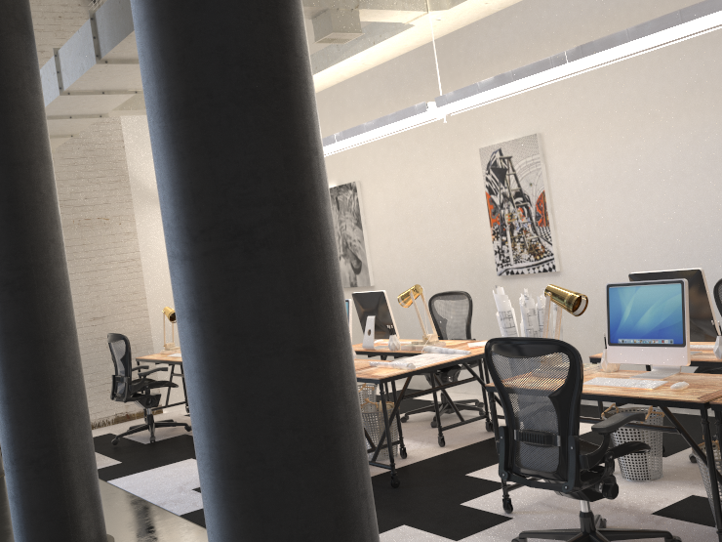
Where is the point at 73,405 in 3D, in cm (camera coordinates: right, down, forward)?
(-172, 81, 517)

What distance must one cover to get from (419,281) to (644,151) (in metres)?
3.09

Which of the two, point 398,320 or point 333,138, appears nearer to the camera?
point 333,138

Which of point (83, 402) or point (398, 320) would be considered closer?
point (83, 402)

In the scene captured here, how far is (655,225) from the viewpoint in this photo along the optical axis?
6.54 metres

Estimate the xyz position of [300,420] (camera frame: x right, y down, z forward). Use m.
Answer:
(-0.17, 0.43, 2.48)

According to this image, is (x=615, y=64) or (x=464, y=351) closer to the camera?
(x=464, y=351)

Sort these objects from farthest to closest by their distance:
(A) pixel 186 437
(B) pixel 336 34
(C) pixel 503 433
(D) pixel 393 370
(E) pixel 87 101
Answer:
(A) pixel 186 437, (E) pixel 87 101, (D) pixel 393 370, (B) pixel 336 34, (C) pixel 503 433

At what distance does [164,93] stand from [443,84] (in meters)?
6.08

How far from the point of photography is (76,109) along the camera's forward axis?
22.6 ft

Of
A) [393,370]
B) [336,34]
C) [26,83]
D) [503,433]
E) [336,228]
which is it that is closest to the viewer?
[503,433]

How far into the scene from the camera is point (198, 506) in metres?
5.90

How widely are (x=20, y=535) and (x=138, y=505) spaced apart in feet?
3.75

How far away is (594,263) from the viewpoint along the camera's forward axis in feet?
23.2

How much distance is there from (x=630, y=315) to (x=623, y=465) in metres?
1.18

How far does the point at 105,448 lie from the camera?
8.43 m

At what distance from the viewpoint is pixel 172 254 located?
2577 mm

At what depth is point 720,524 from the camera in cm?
374

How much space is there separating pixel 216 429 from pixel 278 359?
281mm

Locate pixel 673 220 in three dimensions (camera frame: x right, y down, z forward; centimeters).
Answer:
(230, -37, 640)

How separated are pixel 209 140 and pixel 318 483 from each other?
1032 millimetres

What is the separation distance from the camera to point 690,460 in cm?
530

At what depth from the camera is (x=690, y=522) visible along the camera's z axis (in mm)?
4325
